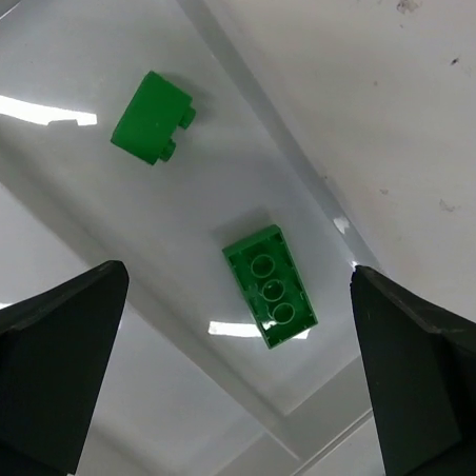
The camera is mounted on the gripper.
If the image were flipped top-to-bottom, would the small green lego @ (159,107) lie to the right or left of the green lego brick @ (264,270)?
Answer: left
If the small green lego @ (159,107) and the green lego brick @ (264,270) are sorted by x with reverse=False, which ends up last, the small green lego @ (159,107) or the green lego brick @ (264,270)?
Answer: the green lego brick
Stitching this image onto the right end of a panorama, would the white divided tray @ (27,199) sit nearer the stitch line than the far edge?
Answer: yes
To move the white divided tray @ (27,199) to the centre of the picture, should it be slid left or right?
Answer: right
